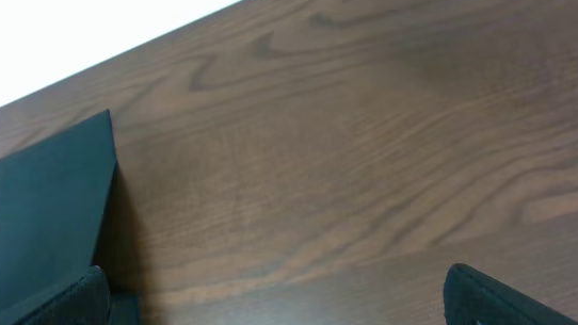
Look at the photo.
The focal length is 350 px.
Prompt: depth of the spot at (514,113)
I need it in cm.
Response: It's about 33.7 centimeters away.

Prompt: depth of the spot at (526,165)
I need it in cm.
Response: It's about 32.4 centimeters away.

Prompt: depth of the spot at (3,41)
I need it in cm.
Response: It's about 42.3 centimeters away.

Prompt: depth of the spot at (272,91)
I need it in cm.
Response: It's about 40.4 centimeters away.

Prompt: depth of the spot at (357,322)
I need it in cm.
Response: It's about 32.4 centimeters away.

Prompt: depth of the spot at (498,4)
I need it in cm.
Response: It's about 36.7 centimeters away.

